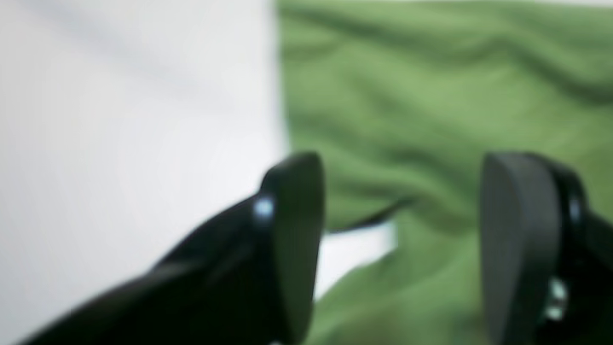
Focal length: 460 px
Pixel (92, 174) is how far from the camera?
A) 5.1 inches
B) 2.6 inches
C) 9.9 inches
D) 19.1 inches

C

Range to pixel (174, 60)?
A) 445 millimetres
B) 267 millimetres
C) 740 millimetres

B

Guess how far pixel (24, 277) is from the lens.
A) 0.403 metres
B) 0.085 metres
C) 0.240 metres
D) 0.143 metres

C

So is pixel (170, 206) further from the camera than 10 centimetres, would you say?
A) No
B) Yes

B

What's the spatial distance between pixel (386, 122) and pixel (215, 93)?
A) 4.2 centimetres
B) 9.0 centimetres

B

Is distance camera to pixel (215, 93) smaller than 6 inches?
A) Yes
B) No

B

